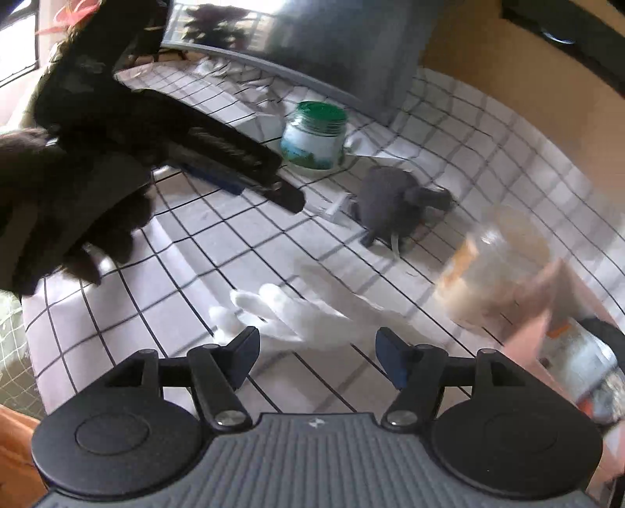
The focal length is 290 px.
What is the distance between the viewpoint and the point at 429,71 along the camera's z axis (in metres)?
0.332

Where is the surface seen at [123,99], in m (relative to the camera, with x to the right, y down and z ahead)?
(-0.104, -0.089, 0.113)

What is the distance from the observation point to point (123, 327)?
21.3 centimetres

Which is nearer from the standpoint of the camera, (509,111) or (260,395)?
(260,395)

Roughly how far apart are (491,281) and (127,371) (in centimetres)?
26.3

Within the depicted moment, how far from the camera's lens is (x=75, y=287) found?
21.1cm

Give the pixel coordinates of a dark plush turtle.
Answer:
[391,199]

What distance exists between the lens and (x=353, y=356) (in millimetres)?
247

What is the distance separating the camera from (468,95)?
31.2 centimetres

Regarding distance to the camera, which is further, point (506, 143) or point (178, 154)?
point (506, 143)

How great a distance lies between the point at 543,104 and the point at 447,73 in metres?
0.153

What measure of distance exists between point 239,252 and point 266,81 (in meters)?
0.436

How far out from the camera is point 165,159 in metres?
0.145

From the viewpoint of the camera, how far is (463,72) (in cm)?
32.3

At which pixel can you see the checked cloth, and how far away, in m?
(219, 250), 0.294 m

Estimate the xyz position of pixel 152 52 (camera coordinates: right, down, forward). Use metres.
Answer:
(-0.504, -0.646, 0.606)

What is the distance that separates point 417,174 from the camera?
39.2 centimetres

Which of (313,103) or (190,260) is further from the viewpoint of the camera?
(313,103)

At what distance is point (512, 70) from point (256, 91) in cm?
46.7

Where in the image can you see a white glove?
(301, 317)
